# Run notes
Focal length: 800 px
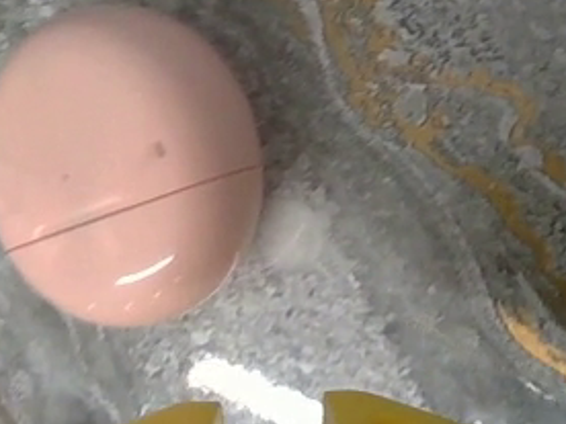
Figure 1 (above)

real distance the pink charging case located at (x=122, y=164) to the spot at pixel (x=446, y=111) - 1.8 inches
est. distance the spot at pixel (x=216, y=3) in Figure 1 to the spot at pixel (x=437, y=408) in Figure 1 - 2.7 inches
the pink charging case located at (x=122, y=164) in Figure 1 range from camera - 4.4 inches
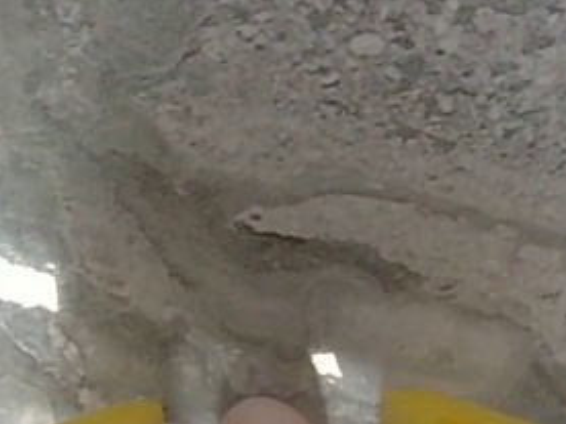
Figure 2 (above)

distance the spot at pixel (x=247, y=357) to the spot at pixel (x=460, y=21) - 1.8 inches
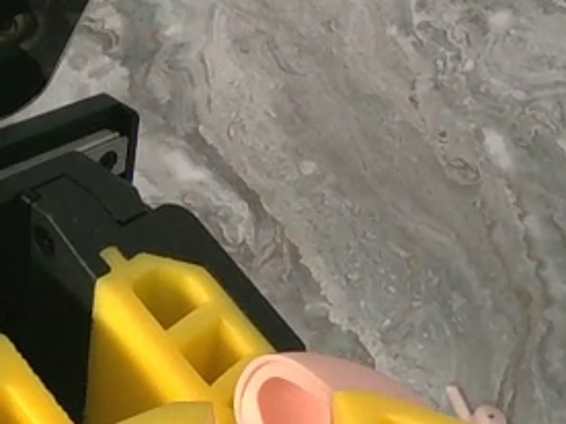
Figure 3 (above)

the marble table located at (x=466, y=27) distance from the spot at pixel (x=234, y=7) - 6.9 inches
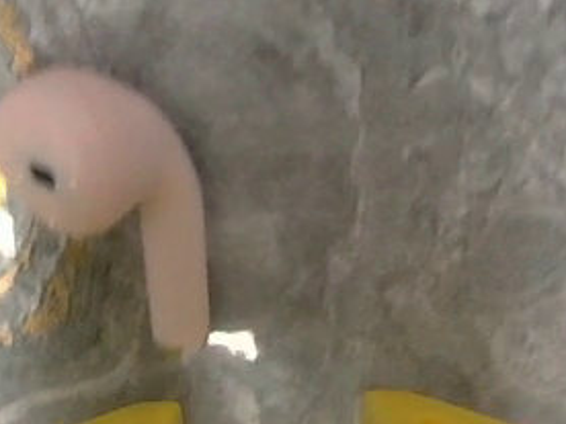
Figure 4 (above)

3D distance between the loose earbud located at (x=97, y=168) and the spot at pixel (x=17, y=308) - 1.0 inches
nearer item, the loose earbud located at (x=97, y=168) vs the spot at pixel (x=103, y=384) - The loose earbud located at (x=97, y=168)
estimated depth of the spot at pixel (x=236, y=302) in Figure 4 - 3.5 inches
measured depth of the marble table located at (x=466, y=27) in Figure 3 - 21.3 inches
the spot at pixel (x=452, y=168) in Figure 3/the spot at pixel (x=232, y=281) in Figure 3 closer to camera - The spot at pixel (x=232, y=281) in Figure 3
